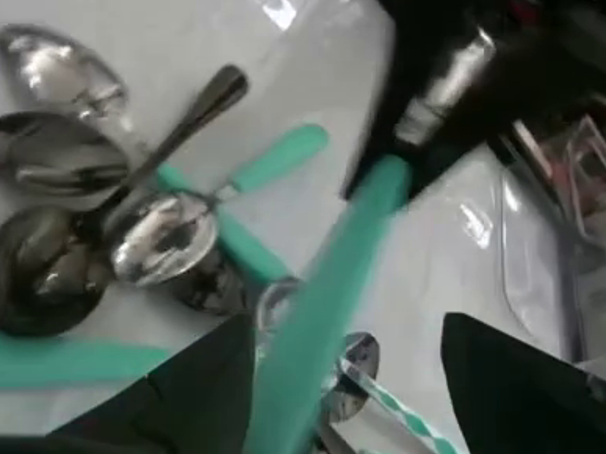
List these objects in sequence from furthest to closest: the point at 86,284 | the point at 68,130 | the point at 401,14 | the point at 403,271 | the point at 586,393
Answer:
the point at 403,271 > the point at 68,130 > the point at 86,284 > the point at 401,14 > the point at 586,393

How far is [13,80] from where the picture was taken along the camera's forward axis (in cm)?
21.3

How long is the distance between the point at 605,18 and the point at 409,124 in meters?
0.059

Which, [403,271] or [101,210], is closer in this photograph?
[101,210]

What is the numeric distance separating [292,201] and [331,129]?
9.2cm

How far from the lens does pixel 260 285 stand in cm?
25.2

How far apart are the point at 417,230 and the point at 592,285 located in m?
0.361

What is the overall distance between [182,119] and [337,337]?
0.186 metres

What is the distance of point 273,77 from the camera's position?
35.3cm

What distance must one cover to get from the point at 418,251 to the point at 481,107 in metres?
0.263

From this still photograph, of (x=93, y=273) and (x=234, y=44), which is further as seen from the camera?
(x=234, y=44)

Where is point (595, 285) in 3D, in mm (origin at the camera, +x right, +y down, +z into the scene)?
(371, 75, 641)

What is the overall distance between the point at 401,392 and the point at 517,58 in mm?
236

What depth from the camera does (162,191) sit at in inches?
9.17

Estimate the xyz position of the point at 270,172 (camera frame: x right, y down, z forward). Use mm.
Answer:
(-19, -31, 294)

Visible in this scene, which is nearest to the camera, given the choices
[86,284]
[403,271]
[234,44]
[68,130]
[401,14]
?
[401,14]

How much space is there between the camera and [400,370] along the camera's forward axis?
1.075 feet

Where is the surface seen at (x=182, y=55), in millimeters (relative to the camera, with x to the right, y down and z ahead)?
(-70, -99, 295)

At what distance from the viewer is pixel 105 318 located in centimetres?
20.1

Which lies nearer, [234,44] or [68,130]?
[68,130]

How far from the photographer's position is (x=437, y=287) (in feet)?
1.323

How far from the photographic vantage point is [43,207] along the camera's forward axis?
17.8 centimetres

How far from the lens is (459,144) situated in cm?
15.7
